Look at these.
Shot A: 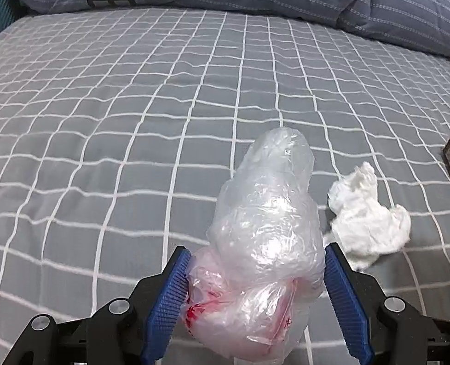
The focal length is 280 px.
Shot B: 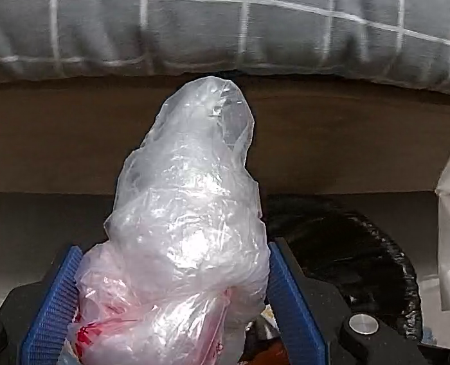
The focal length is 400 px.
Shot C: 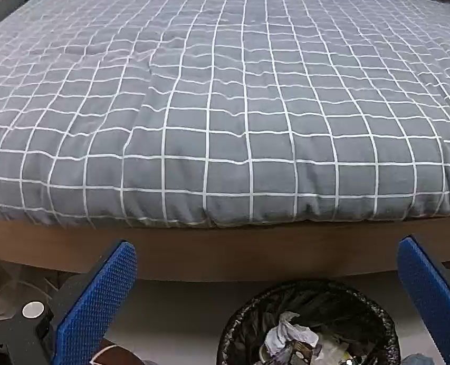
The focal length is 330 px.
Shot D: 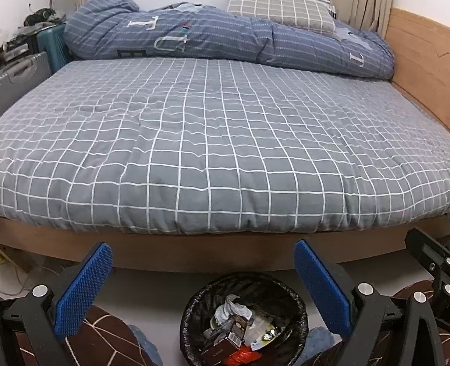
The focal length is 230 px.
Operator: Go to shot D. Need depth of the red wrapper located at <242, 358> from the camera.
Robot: 0.487 m.
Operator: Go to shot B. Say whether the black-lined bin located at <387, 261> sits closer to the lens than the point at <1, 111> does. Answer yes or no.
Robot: No.
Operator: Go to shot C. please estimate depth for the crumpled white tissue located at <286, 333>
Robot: 0.569 m.
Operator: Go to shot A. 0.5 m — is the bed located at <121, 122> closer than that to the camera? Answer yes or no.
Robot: Yes.
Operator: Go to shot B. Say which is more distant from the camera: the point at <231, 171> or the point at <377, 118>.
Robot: The point at <377, 118>.
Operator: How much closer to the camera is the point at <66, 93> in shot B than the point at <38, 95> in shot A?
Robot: 0.097 m.
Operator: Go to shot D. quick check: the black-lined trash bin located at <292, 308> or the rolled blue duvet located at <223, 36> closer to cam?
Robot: The black-lined trash bin.
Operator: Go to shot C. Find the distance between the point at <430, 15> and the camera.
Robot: 0.730 m.
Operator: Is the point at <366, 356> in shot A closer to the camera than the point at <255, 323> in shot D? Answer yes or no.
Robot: Yes.
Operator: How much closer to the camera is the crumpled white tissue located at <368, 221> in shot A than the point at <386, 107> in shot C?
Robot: 0.203 m.
